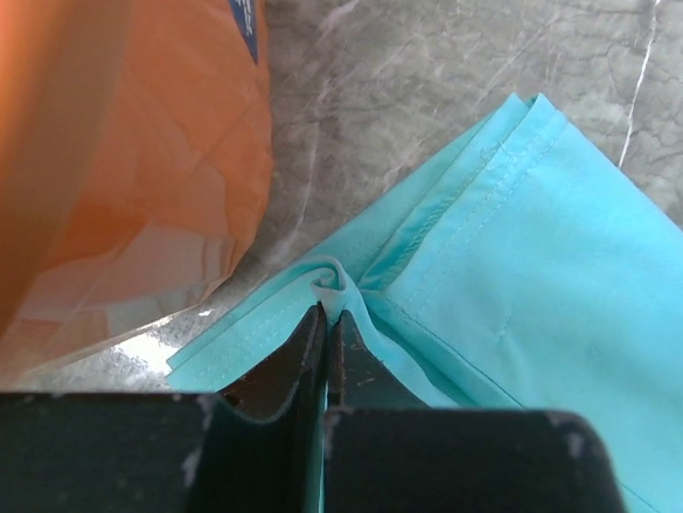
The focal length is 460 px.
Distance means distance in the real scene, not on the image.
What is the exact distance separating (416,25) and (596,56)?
7.8 centimetres

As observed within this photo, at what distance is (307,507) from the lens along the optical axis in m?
0.076

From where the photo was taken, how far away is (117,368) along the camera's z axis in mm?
201

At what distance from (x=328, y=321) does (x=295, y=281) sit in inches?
2.25

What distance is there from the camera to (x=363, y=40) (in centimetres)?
19.9

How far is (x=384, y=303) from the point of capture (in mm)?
192

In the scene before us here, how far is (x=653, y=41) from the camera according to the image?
19.2cm

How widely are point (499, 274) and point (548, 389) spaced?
5.3cm

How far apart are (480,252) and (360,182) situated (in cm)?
5.9

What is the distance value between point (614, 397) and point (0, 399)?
21.5 cm

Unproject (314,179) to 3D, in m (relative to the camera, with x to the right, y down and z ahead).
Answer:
(-0.012, -0.033, 0.198)

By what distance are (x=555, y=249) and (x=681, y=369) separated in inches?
2.89

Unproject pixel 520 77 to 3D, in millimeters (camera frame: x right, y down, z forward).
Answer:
(77, -77, 195)

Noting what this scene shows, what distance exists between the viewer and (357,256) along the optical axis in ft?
0.641

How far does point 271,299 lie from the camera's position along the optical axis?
0.616ft

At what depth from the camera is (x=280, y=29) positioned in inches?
7.91

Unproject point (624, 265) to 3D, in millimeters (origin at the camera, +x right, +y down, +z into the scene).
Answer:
(120, 4, 190)

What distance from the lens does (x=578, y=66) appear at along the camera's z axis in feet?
0.634
